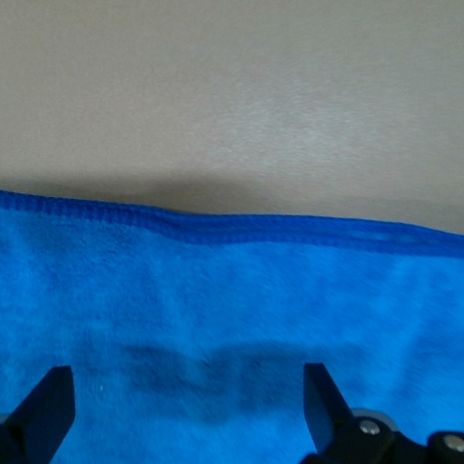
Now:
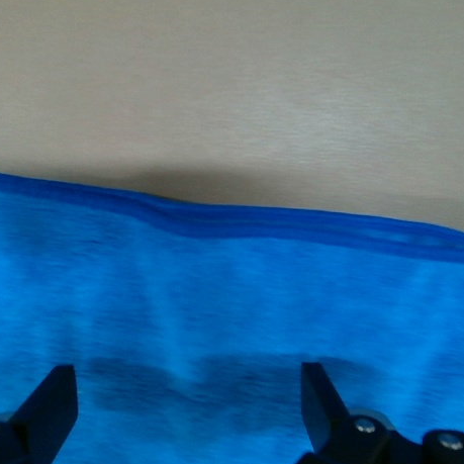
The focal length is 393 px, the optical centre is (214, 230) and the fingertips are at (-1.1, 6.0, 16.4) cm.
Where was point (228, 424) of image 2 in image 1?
[237, 408]
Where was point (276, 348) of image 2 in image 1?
[277, 339]
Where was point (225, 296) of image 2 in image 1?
[230, 295]
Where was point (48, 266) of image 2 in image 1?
[69, 276]
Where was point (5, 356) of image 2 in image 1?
[32, 359]
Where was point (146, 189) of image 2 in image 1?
[156, 203]
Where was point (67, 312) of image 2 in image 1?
[88, 317]
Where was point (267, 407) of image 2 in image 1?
[271, 393]
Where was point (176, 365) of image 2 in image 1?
[189, 359]
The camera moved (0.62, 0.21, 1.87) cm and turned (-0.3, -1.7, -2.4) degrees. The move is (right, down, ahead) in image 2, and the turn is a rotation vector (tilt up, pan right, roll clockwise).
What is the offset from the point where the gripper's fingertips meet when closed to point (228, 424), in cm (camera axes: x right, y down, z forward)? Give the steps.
In image 1: (237, 408)
Lens distortion: small
With the camera's turn undone = (237, 408) rotated by (0.3, 1.7, 2.4) degrees = (241, 407)
Disparity in y = 407 - 424 = -17 px
Pixels from centre = 407 - 230 = 177 px
Depth = (focal length · move down - pixels from centre · move ahead) / disparity = (393 · 0.21 - 177 · 1.87) / (-17) = (82.53 - 330.99) / (-17) = -248.46 / (-17) = 14.6 cm
Right of the camera = (x - centre x) · depth / focal length = (228 - 214) · 14.6 / 393 = 0.5 cm
Down from the camera = (y - centre y) · depth / focal length = (424 - 230) · 14.6 / 393 = 7.2 cm
Offset = (right, down, depth) - fingertips = (0.5, 7.2, 14.6) - (-1.1, 6.0, 16.4) = (1.6, 1.2, -1.8) cm
Between the fingers? maybe
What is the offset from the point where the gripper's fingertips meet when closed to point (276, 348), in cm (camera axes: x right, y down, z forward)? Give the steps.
In image 1: (277, 339)
Lens distortion: small
With the camera's turn undone = (277, 339) rotated by (0.3, 1.7, 2.4) degrees = (284, 340)
Disparity in x = 284 - 276 = 8 px, too small to triangulate
Estimated depth ≈ 14.8 cm
Right of the camera = (x - centre x) · depth / focal length = (276 - 214) · 14.8 / 393 = 2.3 cm
Down from the camera = (y - centre y) · depth / focal length = (348 - 230) · 14.8 / 393 = 4.4 cm
Offset = (right, down, depth) - fingertips = (2.3, 4.4, 14.8) - (-1.1, 6.0, 16.4) = (3.4, -1.6, -1.6) cm
Between the fingers? maybe
